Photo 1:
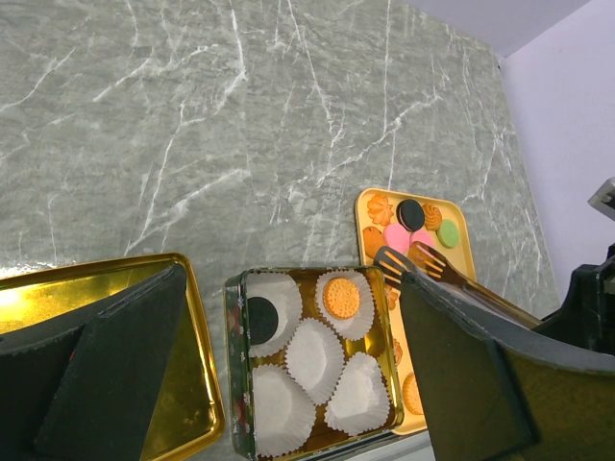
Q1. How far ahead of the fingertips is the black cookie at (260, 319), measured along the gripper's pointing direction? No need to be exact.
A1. 90 mm

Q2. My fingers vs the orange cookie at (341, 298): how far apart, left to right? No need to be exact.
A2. Right by 45 mm

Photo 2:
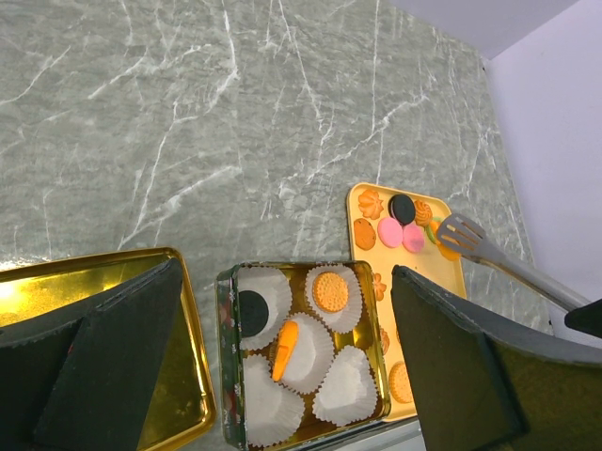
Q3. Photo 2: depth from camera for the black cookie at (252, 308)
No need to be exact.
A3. 377 mm

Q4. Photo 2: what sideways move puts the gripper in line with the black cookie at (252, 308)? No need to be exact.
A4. Left by 43 mm

